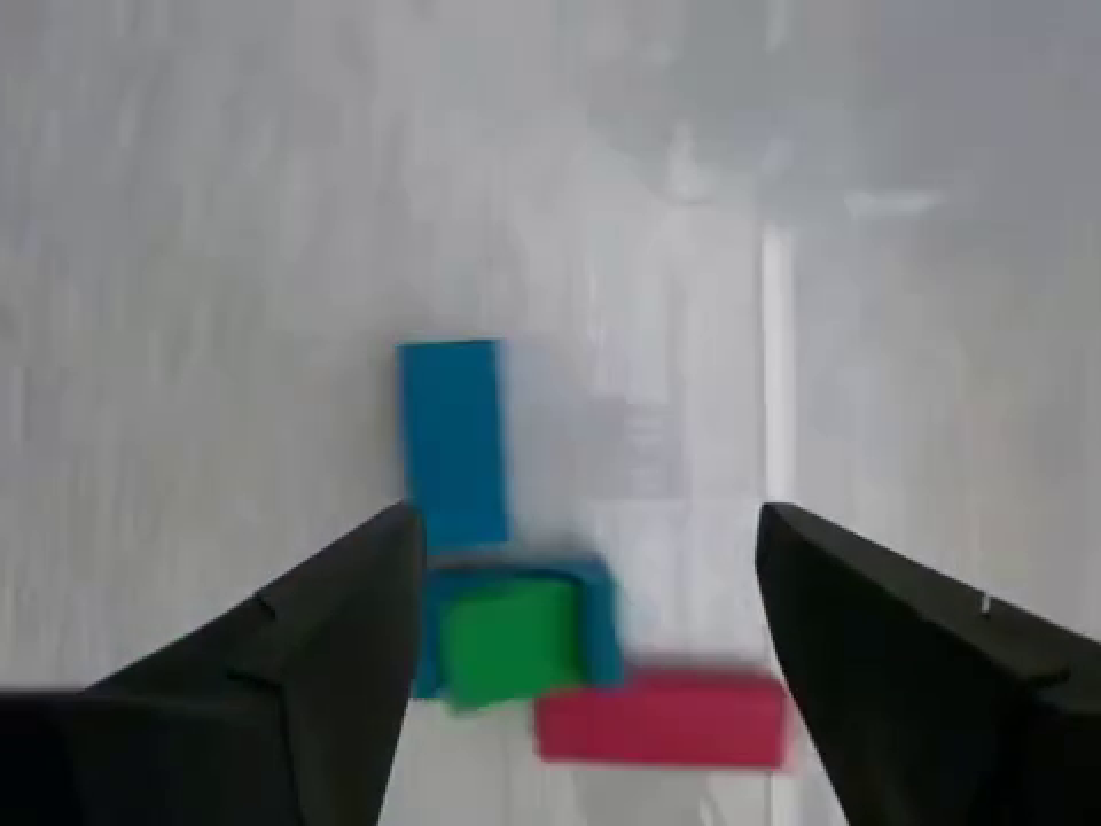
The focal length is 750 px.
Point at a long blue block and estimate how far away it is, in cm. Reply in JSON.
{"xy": [450, 443], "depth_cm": 21.6}
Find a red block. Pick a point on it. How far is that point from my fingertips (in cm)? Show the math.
Where the fingertips would meet: pixel (588, 541), depth ≈ 10.9 cm
Red block: pixel (664, 717), depth ≈ 21.8 cm
Ahead = object depth - fingertip depth = 21.8 - 10.9 = 10.9 cm
Right of the fingertips ≈ 3.3 cm
Down from the fingertips ≈ 7.0 cm
Straight-line distance = √(ahead² + right² + down²) = √(10.9² + 3.3² + 7.0²) = 13.4 cm
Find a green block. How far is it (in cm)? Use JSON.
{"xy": [510, 639], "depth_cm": 19.8}
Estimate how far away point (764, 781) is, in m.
0.24
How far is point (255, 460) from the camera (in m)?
0.23
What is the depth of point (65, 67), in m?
0.22
